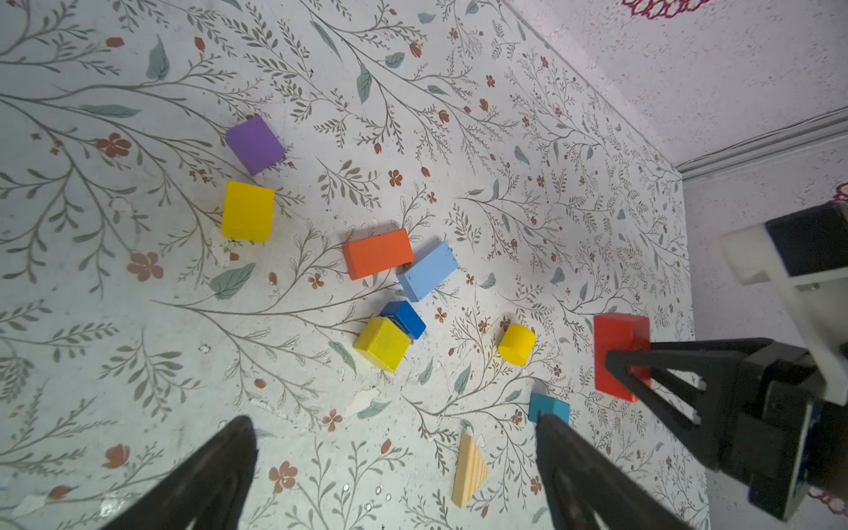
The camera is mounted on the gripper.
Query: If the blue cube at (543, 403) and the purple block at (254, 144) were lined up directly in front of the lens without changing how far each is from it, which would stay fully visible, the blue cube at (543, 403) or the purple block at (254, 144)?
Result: The purple block.
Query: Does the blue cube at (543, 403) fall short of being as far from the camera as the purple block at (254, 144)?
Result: No.
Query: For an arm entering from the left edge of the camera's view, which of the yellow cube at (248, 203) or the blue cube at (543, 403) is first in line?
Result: The yellow cube.
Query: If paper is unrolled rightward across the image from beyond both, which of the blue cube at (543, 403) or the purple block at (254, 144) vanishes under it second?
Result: The blue cube.
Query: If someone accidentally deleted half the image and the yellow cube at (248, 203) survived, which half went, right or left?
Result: Right.
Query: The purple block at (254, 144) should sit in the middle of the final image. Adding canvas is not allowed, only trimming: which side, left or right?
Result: Right.
